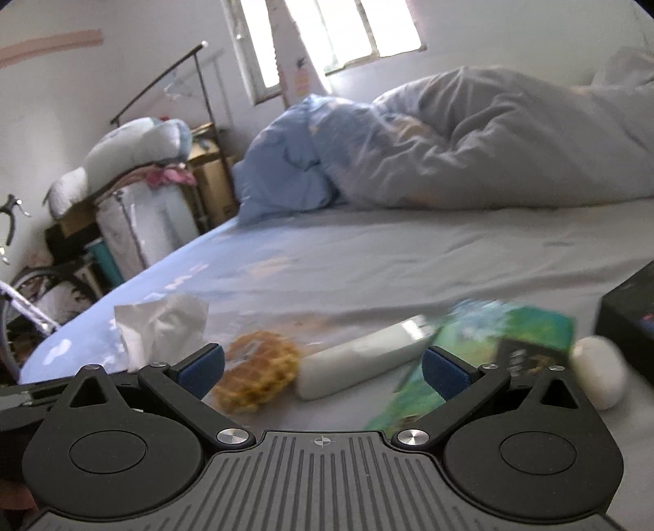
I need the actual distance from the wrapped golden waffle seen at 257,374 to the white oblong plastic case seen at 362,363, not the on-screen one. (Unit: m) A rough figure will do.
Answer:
0.08 meters.
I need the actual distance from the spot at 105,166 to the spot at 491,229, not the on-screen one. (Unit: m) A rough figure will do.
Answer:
1.45 meters.
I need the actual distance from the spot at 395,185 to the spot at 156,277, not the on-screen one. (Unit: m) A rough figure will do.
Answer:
0.62 meters.
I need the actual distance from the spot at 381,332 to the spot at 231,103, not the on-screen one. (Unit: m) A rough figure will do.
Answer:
1.66 meters.
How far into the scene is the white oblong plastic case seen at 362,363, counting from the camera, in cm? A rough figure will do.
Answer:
24 centimeters.
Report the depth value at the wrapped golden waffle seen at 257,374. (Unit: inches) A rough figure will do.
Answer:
9 inches.
